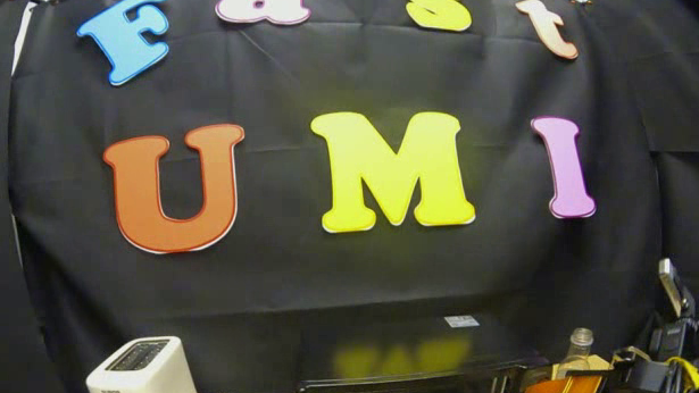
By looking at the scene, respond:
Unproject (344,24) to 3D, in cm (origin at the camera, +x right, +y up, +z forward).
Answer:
(1.3, 48.1, 79.5)

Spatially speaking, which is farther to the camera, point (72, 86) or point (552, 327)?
point (552, 327)

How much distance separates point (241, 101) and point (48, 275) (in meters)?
0.59

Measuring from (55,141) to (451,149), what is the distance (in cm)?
85.5

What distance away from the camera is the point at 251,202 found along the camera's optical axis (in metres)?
0.69

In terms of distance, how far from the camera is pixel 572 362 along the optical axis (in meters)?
0.43

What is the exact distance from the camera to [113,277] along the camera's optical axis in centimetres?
59.8

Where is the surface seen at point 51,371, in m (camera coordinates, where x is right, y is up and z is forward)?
(-0.622, -0.382, 0.482)

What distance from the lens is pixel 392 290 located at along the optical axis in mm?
698

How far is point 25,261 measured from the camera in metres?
0.52

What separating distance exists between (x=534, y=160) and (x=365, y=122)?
16.11 inches

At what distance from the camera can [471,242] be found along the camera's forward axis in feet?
2.43

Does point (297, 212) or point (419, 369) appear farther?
point (297, 212)

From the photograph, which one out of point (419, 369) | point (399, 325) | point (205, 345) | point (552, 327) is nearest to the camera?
point (419, 369)

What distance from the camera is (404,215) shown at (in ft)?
2.42

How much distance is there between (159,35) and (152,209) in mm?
490

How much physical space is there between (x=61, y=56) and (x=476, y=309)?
117.7 centimetres

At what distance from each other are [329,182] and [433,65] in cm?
42.5

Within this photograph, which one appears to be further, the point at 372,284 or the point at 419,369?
the point at 372,284

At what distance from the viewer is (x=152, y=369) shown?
39.9 cm

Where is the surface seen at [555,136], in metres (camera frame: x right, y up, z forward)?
(0.515, 0.203, 0.801)

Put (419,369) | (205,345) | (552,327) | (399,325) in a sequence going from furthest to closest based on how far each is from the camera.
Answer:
(552,327) → (205,345) → (399,325) → (419,369)

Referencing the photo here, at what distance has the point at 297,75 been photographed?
2.487 feet
